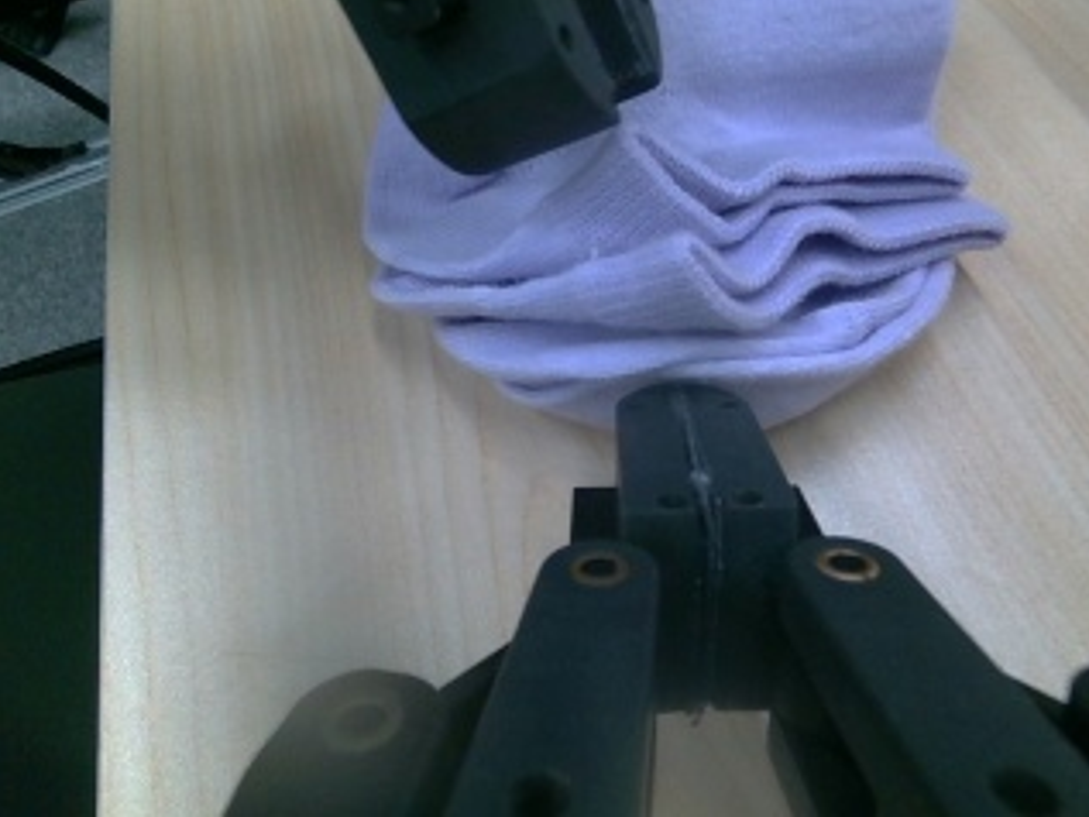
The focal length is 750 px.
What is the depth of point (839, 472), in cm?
11.3
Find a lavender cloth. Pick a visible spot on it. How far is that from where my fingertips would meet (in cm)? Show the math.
Where the fingertips would meet: pixel (669, 462), depth ≈ 11.2 cm
Lavender cloth: pixel (719, 245), depth ≈ 10.2 cm
Ahead = object depth − fingertip depth = 10.2 − 11.2 = -1.0 cm
Right of the fingertips ≈ 0.6 cm
Down from the fingertips ≈ -3.0 cm
Distance = √(ahead² + right² + down²) = √((-1.0)² + 0.6² + (-3.0)²) = 3.2 cm
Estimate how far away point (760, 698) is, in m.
0.071
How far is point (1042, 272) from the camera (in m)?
0.125
